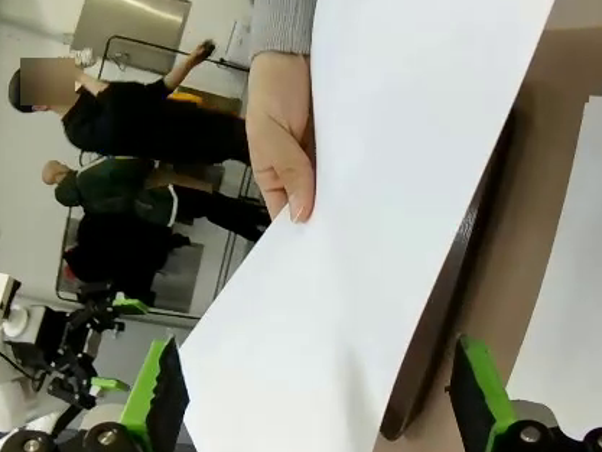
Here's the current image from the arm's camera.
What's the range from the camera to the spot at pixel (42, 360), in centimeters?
54.0 centimeters
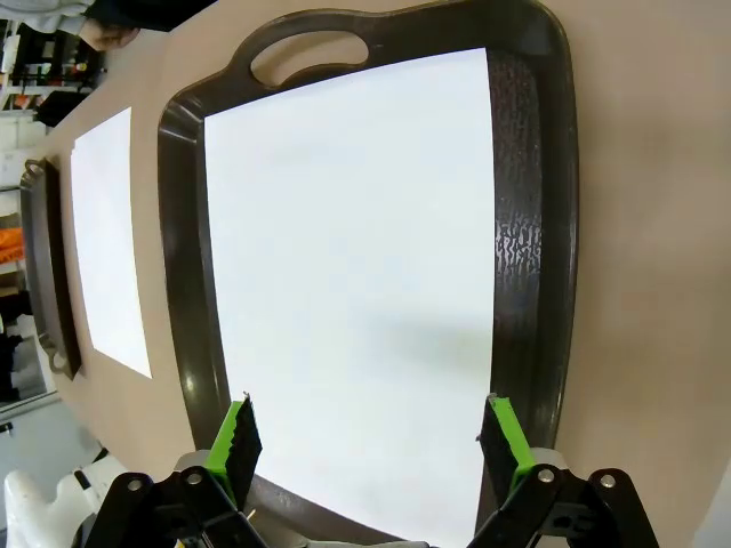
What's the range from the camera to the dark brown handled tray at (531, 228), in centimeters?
17.2 centimeters
